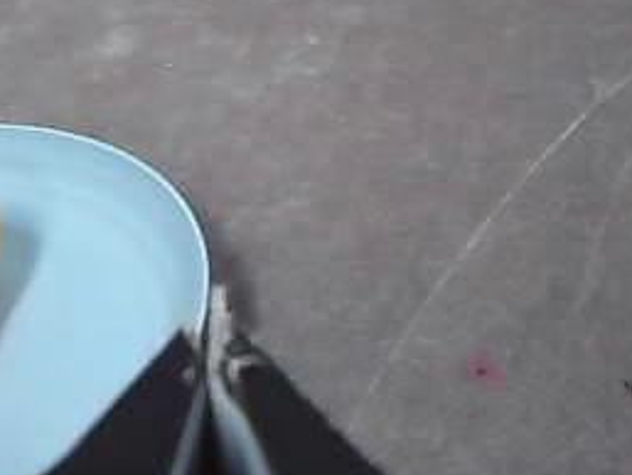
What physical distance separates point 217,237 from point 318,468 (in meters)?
0.265

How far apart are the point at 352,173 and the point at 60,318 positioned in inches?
4.53

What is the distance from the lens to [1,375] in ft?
1.010

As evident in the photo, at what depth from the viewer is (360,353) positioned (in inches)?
12.31

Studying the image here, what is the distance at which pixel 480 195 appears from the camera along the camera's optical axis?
0.367m

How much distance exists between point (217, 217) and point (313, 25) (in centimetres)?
14.0

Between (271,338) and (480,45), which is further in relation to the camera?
(480,45)

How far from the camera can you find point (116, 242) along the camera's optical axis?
0.349 metres

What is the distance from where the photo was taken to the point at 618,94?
16.14 inches

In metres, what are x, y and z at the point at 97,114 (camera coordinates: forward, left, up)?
(0.428, 0.086, 0.048)

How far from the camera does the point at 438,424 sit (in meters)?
0.290

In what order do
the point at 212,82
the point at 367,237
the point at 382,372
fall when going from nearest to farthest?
the point at 382,372 < the point at 367,237 < the point at 212,82

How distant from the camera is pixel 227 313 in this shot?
1.050ft

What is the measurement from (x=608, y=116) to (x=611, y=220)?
6.1 cm

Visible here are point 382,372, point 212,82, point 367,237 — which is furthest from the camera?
point 212,82

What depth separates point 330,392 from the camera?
30.1cm

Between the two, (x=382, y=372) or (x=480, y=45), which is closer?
(x=382, y=372)

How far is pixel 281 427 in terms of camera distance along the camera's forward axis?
0.341ft

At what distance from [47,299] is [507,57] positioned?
0.684ft

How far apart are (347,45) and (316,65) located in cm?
2.0

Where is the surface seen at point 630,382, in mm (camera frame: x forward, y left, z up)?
(298, -80, -37)

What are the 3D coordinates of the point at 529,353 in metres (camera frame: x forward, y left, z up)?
(0.308, -0.057, -0.031)
